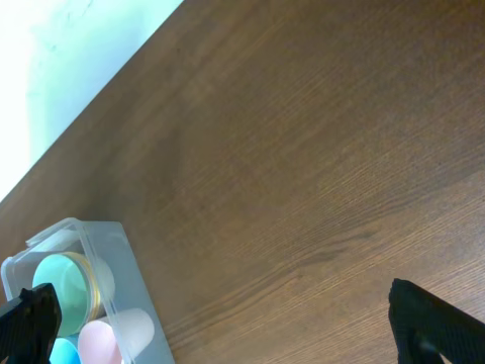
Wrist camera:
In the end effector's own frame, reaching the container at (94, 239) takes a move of 170 mm to the left, 189 mm down and 304 mm forward.
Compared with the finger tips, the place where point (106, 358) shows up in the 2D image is lower.
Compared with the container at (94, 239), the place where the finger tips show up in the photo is lower.
